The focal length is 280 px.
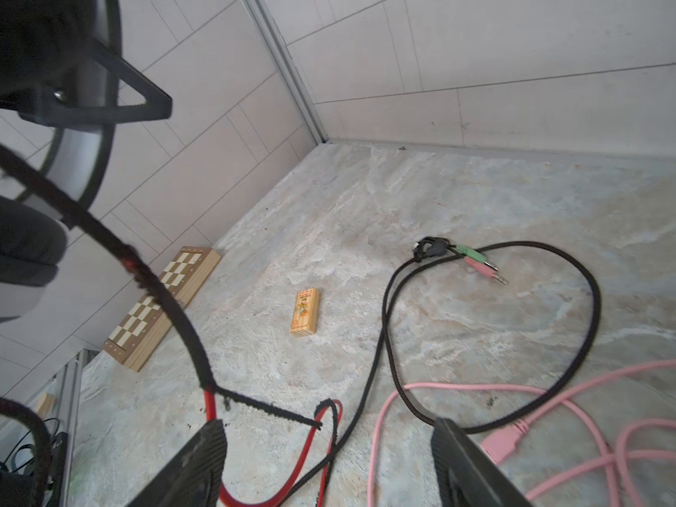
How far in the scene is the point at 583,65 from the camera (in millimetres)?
322

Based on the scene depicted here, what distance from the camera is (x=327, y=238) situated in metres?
0.461

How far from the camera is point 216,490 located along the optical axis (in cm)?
8.0

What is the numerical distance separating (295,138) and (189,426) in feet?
2.091

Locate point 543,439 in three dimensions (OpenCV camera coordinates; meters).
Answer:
(0.144, 0.122, 0.198)

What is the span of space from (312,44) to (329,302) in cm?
50.1

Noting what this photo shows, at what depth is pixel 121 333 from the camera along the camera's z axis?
1.658ft

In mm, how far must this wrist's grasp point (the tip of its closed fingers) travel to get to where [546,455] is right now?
192

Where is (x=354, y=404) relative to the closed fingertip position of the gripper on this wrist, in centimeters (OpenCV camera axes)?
(2.0, 8.1, 17.9)

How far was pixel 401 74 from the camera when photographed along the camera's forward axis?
0.487 meters

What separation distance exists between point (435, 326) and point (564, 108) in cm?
29.0

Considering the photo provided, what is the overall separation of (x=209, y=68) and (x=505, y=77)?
550mm

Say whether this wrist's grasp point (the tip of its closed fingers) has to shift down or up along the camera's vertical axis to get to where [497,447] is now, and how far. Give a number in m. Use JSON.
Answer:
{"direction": "down", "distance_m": 0.072}

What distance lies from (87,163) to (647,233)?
18.11 inches

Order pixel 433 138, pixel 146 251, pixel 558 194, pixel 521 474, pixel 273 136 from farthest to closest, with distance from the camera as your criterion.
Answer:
1. pixel 273 136
2. pixel 146 251
3. pixel 433 138
4. pixel 558 194
5. pixel 521 474

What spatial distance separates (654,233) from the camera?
25.8cm

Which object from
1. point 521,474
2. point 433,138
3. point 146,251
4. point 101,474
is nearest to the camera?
point 521,474

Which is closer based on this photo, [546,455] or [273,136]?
[546,455]

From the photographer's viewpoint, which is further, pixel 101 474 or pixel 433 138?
pixel 433 138

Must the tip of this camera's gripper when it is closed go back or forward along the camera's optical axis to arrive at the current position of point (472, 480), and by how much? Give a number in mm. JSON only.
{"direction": "back", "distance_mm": 26}

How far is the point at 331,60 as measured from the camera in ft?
1.905

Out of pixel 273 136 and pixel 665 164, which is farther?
pixel 273 136

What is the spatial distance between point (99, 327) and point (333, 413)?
0.625 m

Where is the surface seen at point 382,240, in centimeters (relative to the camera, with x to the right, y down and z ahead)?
(6.0, -1.5, 40.1)

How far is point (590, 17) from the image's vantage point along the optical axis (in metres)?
0.297

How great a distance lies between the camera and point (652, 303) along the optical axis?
0.740 feet

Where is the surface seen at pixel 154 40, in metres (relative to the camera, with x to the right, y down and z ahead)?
(-0.345, -0.373, 0.546)
